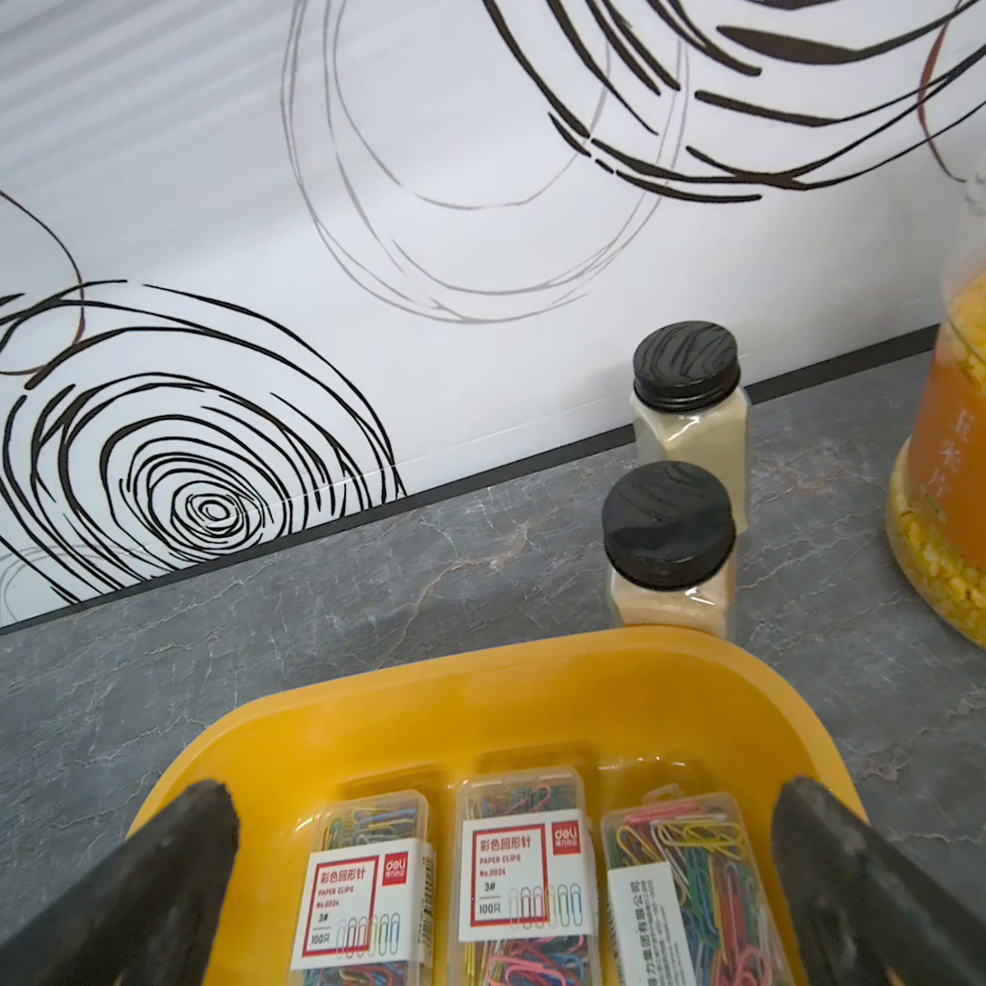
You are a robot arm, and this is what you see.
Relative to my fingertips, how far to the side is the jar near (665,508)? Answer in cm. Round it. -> Right: 5 centimeters.
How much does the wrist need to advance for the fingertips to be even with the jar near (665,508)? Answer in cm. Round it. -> 10 centimeters.
